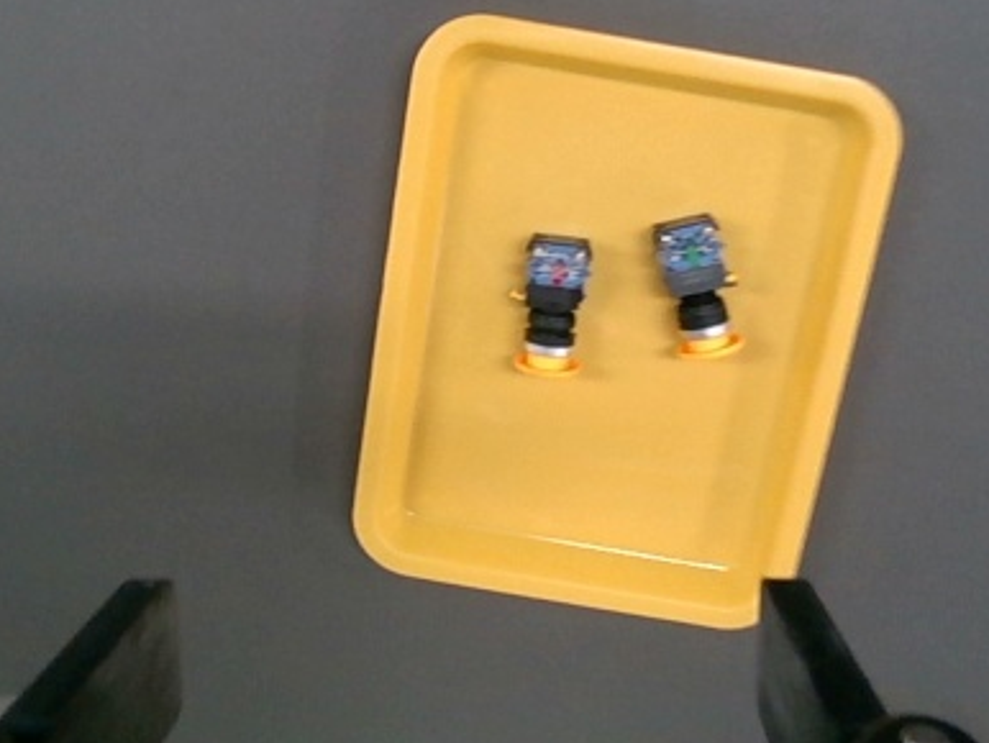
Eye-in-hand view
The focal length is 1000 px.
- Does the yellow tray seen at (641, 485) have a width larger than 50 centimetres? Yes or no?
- No.
